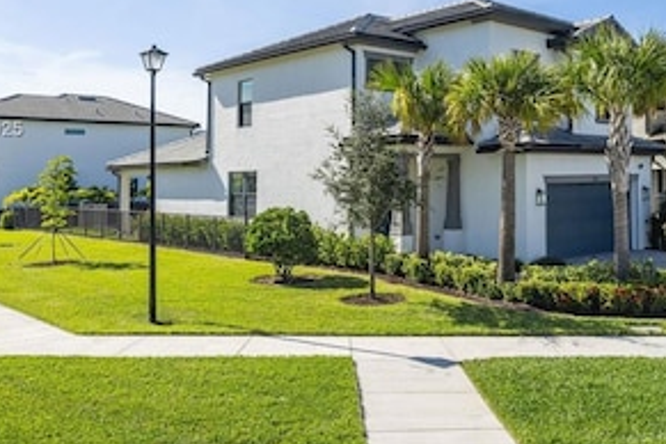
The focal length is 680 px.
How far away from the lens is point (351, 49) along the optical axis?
64.7ft

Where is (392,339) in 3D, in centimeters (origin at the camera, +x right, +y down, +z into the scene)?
(103, 186, 1126)

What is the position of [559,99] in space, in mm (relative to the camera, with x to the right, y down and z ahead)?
(4768, -2559, 13476)

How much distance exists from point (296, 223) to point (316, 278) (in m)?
1.72

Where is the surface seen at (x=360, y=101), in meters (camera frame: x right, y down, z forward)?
(0.67, -2.78, 15.47)

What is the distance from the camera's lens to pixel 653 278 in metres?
13.0

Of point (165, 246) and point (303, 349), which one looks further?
point (165, 246)

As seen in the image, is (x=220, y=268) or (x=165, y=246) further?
(x=165, y=246)

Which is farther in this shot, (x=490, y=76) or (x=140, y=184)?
(x=140, y=184)

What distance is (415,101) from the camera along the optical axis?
1539cm

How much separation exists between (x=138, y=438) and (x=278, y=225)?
9813 mm

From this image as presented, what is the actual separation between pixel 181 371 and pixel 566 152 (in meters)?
11.9

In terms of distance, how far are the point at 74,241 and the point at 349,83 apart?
15569 mm

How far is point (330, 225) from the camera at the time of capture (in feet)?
68.7

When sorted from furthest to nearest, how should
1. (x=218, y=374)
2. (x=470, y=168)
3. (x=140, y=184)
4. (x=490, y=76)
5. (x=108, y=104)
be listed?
(x=108, y=104) → (x=140, y=184) → (x=470, y=168) → (x=490, y=76) → (x=218, y=374)

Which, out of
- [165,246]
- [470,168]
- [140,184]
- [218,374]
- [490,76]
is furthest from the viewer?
[140,184]

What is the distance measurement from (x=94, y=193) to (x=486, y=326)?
101 feet

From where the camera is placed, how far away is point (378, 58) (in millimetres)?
20181

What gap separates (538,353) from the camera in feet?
32.8

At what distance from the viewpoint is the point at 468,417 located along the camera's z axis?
25.2 feet

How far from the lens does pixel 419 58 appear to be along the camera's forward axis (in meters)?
20.7

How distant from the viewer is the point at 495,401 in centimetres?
805

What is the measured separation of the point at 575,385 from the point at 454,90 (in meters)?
7.84
